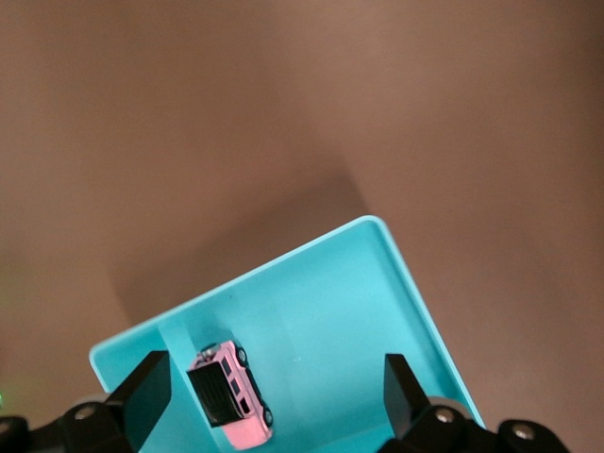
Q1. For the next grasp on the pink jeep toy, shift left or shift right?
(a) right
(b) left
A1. b

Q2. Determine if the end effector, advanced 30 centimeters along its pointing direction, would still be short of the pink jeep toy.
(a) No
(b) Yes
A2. a

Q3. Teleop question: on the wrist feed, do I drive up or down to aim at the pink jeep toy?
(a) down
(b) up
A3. a

